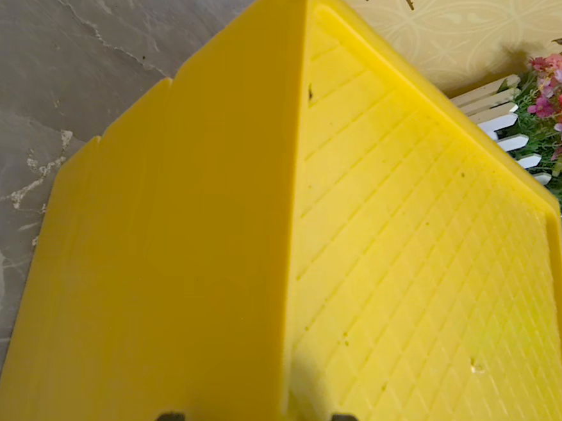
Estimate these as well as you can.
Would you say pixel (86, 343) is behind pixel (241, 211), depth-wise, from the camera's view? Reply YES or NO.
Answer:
YES
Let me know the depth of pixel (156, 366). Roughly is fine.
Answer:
approx. 4 in
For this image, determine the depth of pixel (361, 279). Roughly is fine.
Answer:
approx. 4 in
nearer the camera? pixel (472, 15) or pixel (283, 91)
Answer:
pixel (283, 91)
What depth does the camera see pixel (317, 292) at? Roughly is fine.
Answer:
approx. 4 in
